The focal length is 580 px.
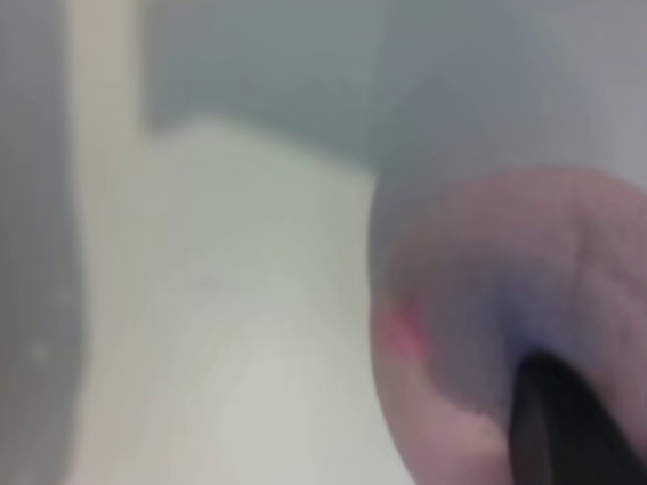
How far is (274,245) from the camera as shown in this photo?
4.78 inches

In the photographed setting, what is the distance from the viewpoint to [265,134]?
4.59 inches

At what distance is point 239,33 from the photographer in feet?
0.369

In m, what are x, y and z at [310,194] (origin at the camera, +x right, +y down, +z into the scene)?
(-0.003, -0.010, 0.119)

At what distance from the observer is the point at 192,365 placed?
0.127 meters

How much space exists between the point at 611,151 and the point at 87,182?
10.6cm

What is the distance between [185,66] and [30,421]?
84mm

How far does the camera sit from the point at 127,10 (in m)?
0.111

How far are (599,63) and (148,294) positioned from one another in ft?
0.334

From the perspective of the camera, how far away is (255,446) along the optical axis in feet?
0.430

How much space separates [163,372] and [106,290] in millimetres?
21

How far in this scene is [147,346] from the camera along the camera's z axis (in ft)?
0.414

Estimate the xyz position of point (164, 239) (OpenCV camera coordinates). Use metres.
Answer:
(-0.033, -0.001, 0.121)

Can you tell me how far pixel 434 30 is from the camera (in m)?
0.113
